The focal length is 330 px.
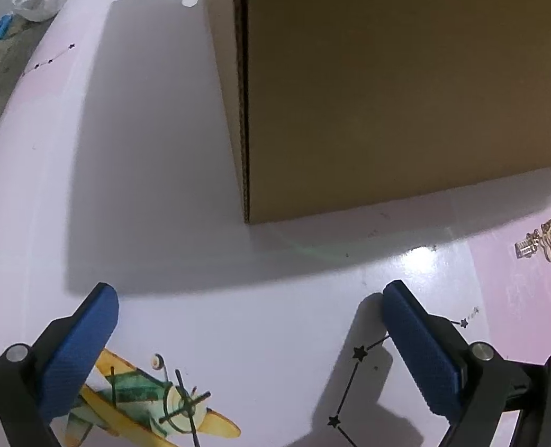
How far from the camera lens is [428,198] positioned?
14.0cm

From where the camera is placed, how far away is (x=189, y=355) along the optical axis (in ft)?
0.349

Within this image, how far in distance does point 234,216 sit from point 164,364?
0.209ft

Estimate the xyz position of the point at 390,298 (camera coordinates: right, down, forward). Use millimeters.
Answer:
(41, 27, 109)

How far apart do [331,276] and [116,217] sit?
9.0 centimetres

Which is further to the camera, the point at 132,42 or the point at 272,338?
the point at 132,42

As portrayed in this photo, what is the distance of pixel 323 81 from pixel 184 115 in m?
0.104

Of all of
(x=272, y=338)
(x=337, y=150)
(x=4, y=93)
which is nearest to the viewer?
(x=337, y=150)

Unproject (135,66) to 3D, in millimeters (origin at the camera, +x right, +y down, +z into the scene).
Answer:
(-81, -91, 161)

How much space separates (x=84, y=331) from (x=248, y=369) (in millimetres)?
57

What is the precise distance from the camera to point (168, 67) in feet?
0.529

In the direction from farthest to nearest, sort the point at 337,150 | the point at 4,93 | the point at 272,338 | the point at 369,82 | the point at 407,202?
the point at 4,93 > the point at 407,202 > the point at 272,338 > the point at 337,150 > the point at 369,82

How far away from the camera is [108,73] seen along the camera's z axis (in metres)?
0.157

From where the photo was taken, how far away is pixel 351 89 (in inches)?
2.58

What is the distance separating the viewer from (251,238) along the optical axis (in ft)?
0.413

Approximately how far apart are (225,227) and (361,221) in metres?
0.056

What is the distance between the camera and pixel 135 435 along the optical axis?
3.59 inches

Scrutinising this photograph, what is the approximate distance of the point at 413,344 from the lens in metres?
0.089

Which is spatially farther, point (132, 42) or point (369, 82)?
point (132, 42)

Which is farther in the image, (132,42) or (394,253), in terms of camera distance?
(132,42)

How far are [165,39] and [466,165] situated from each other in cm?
18.4

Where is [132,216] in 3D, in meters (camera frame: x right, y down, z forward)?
(-0.059, -0.002, 0.125)

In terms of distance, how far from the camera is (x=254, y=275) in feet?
0.395
